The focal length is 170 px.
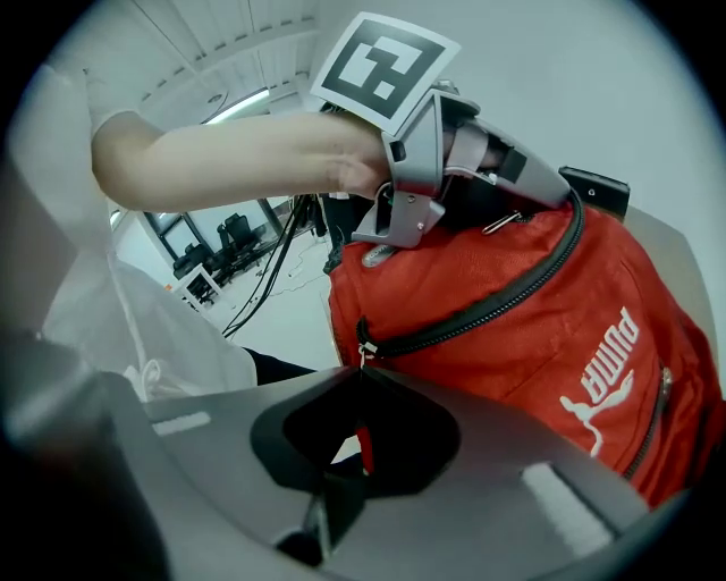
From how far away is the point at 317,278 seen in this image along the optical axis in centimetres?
208.7

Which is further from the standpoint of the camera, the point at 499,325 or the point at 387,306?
the point at 387,306

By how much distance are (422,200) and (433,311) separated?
84 mm

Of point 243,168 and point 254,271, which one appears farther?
point 254,271

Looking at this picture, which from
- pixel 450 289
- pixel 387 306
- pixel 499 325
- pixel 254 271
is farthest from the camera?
pixel 254 271

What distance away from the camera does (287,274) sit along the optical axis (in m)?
2.358

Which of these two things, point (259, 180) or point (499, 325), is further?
point (259, 180)

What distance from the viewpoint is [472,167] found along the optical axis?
0.341 feet

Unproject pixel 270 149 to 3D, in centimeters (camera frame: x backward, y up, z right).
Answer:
(-10.6, 11.1, -7.6)

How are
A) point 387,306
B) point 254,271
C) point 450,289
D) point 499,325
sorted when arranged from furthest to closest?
point 254,271 → point 387,306 → point 450,289 → point 499,325

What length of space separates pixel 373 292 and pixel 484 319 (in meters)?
0.089

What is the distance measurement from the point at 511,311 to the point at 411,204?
104mm

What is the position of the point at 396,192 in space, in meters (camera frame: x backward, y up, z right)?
(-0.121, 0.072, 0.024)

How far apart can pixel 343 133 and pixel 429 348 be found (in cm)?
17.3

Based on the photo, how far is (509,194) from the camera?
0.112m

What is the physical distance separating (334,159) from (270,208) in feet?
12.330

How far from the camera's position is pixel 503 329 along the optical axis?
3.54 inches

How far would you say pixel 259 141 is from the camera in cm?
10.2

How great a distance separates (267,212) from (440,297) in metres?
3.861

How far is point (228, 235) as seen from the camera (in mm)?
3068

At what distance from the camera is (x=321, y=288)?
76.76 inches

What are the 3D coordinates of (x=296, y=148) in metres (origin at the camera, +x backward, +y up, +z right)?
(-0.109, 0.110, -0.054)

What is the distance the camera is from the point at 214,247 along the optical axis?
3.133m
